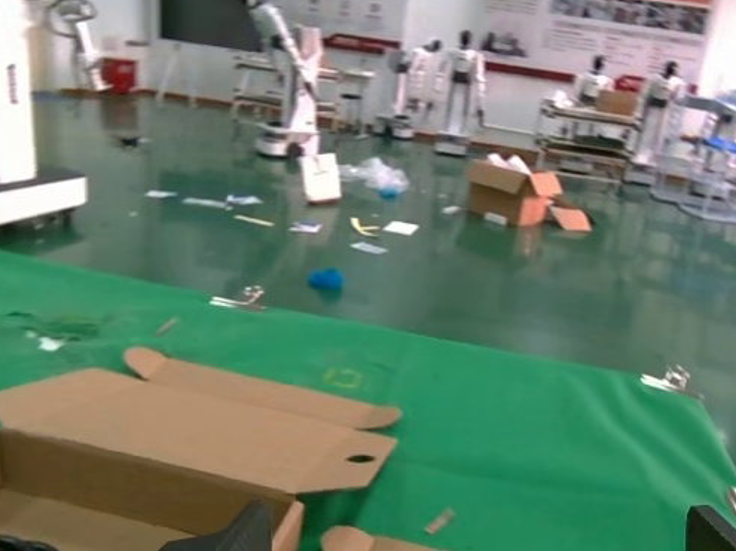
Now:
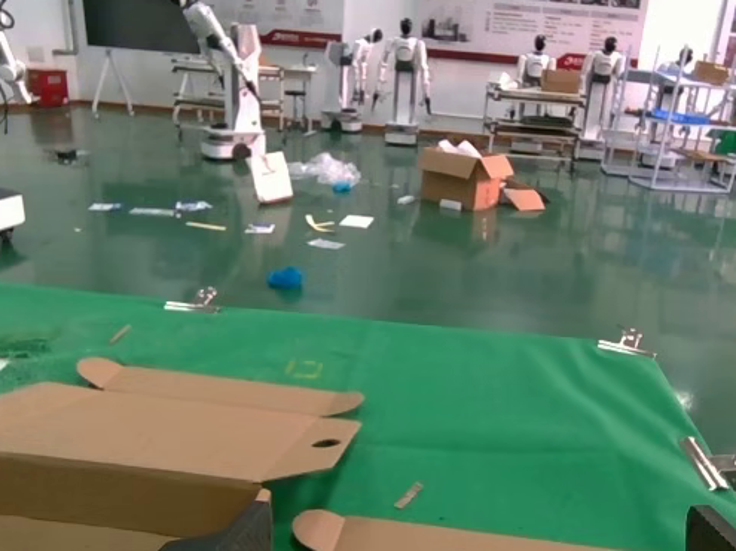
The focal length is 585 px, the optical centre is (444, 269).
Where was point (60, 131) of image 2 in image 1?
[125, 118]
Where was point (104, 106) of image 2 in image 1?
[169, 97]
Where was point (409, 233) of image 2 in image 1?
[451, 244]
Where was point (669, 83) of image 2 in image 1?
[729, 112]
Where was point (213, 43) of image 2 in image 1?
[276, 43]
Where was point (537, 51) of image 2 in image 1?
[595, 70]
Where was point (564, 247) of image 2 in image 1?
[607, 270]
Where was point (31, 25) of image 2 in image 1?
[109, 16]
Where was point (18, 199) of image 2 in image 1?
[82, 181]
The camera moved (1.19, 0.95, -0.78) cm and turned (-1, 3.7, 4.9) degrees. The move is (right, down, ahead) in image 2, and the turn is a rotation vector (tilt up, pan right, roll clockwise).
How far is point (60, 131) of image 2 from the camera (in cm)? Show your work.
In image 1: (125, 118)
Lens distortion: small
Corrected for the turn = (125, 118) rotated by (1, -3.7, -4.9) degrees = (60, 132)
Shift in y = 132 - 131 = 1 px, too small to triangulate
Depth by eye ≈ 560.2 cm
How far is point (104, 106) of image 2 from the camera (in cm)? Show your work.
In image 1: (169, 97)
Lens distortion: small
Corrected for the turn = (169, 97) rotated by (1, -3.7, -4.9) degrees = (105, 107)
Shift in x = 105 - 104 = 1 px, too small to triangulate
Depth by eye ≈ 657.3 cm
